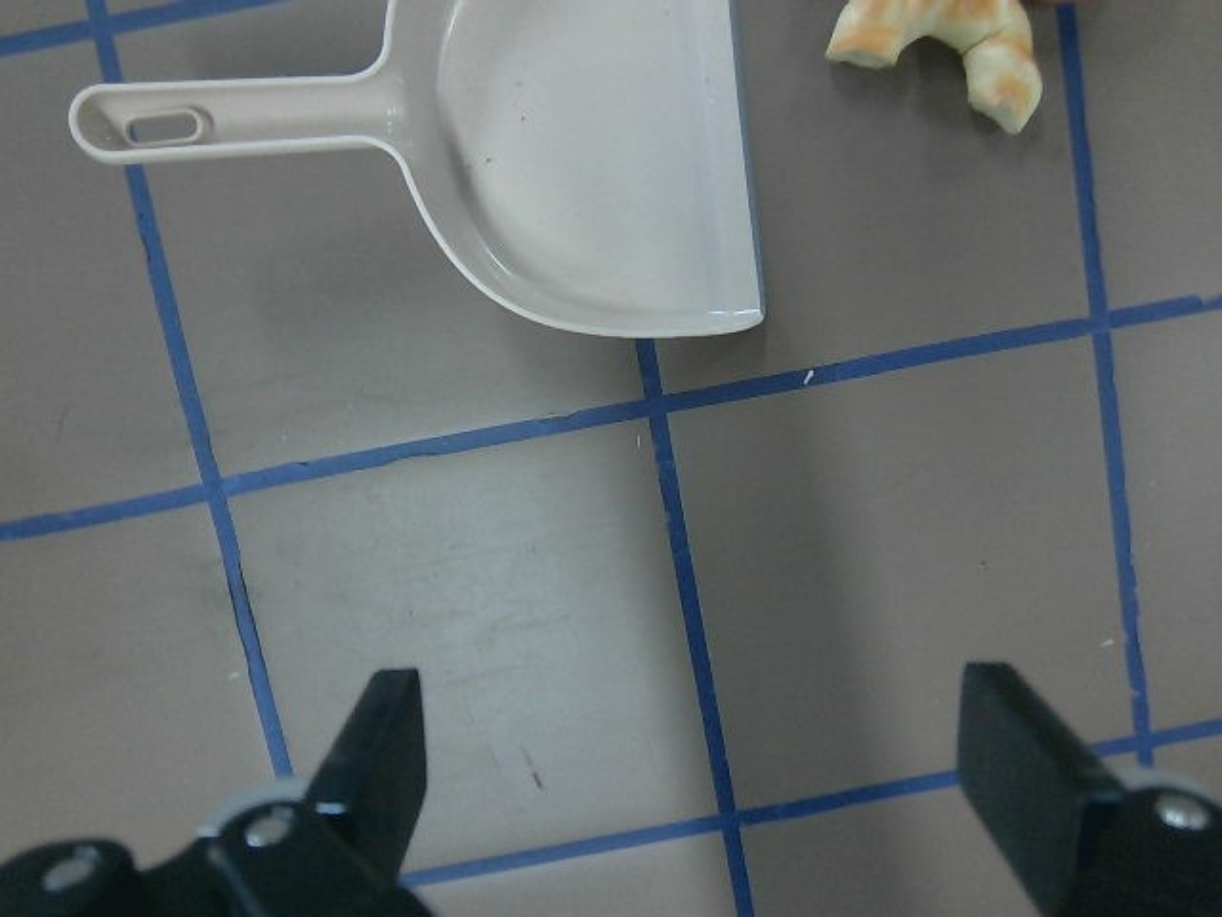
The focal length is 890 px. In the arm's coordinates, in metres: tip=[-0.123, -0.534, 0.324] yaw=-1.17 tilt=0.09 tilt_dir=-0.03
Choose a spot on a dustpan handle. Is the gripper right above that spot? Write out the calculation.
Dustpan handle: at (205, 119)
Spot straight below the gripper: (640, 453)
Error right in the picture ≈ -0.183 m
Error up in the picture ≈ 0.156 m
Picture right, in the arm's axes = (cos(yaw), sin(yaw)) = (cos(-1.17), sin(-1.17)) = (0.390, -0.921)
Picture up, in the arm's axes = (-sin(yaw), cos(yaw)) = (0.921, 0.390)
Move = error right × picture right + error up × picture up = -0.183 × (0.390, -0.921) + 0.156 × (0.921, 0.390) = (0.072, 0.229) m
New position = tip + move = (-0.123, -0.534) + (0.072, 0.229) = (-0.051, -0.305) m
Distance to move = √(0.072² + 0.229²) = 0.240 m
Lined up (within 0.02 m)? 0.240 ≥ 0.02, so no
